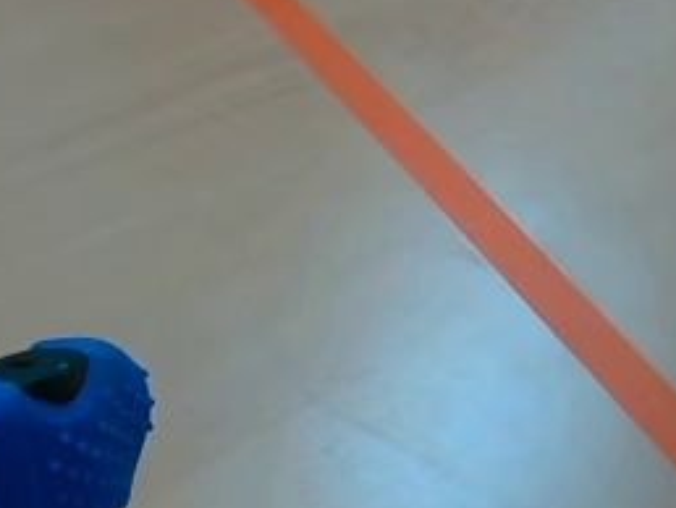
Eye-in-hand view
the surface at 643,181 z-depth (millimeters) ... 398
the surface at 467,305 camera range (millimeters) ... 364
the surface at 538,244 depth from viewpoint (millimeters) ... 380
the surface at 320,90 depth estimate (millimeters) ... 440
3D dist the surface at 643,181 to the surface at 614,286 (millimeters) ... 55
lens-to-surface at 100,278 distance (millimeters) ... 384
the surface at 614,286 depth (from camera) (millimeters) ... 365
